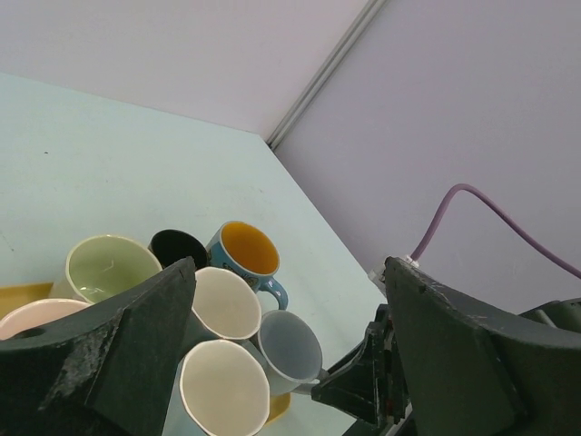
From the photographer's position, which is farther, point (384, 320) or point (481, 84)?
point (481, 84)

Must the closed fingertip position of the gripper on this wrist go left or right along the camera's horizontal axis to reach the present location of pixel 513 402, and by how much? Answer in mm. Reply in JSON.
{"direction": "right", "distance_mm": 41}

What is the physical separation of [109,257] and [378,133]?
2.340 ft

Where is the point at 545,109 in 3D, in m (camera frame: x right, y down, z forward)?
(0.490, -0.217, 0.684)

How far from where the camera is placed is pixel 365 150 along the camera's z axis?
0.91m

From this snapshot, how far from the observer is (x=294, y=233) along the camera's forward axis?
752 mm

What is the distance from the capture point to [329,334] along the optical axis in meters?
0.59

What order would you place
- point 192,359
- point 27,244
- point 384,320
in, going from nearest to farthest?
point 192,359
point 384,320
point 27,244

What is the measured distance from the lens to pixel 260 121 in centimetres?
99.2

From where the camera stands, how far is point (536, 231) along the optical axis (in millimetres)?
699

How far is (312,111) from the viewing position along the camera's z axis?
997mm

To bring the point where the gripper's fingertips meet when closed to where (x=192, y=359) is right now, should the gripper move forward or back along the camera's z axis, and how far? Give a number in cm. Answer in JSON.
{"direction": "forward", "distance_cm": 13.6}

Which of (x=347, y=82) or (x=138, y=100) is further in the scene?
(x=347, y=82)

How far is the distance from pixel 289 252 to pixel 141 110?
42.1cm

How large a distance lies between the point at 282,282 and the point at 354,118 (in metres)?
0.52

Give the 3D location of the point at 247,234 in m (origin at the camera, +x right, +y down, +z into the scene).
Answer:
(-0.060, 0.018, 0.461)

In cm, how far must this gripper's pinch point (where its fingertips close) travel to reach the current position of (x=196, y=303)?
22.4

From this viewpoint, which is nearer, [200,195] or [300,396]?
[300,396]

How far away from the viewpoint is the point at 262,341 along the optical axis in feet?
1.19

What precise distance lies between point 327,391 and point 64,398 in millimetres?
361

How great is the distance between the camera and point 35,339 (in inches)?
2.66

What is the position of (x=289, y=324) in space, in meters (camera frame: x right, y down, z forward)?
(-0.005, 0.118, 0.402)

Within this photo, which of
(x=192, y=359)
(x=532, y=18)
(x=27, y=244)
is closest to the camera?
(x=192, y=359)

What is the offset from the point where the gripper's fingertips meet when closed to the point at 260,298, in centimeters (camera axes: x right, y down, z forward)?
(-4.9, 10.3, 40.3)

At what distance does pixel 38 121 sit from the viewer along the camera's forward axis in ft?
1.72

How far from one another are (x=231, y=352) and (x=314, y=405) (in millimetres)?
220

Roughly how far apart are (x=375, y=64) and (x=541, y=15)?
0.34 m
